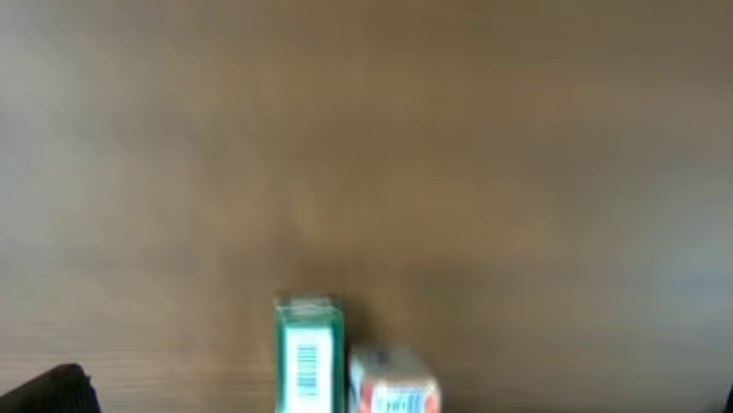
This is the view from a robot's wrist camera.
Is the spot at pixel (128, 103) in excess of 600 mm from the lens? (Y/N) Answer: N
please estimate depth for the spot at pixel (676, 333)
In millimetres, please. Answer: 284 mm
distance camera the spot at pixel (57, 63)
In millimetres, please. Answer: 243 mm
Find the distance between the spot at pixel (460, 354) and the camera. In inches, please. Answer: 10.7 in
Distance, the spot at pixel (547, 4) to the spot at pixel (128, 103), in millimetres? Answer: 174 mm
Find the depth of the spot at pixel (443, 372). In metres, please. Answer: 0.271 m
